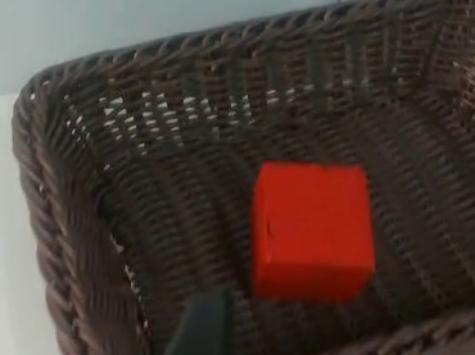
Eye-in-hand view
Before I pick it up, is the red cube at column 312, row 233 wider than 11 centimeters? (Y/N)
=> N
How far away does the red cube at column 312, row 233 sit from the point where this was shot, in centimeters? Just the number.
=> 34.6
